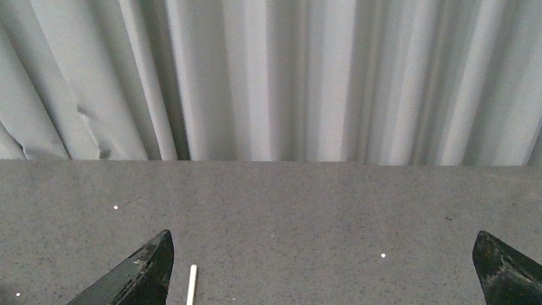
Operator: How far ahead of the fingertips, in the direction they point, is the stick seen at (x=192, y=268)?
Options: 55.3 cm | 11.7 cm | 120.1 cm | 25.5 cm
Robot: 25.5 cm
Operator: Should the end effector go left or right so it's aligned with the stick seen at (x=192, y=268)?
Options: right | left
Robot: left
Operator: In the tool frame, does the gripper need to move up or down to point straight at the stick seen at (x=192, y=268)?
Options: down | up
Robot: down
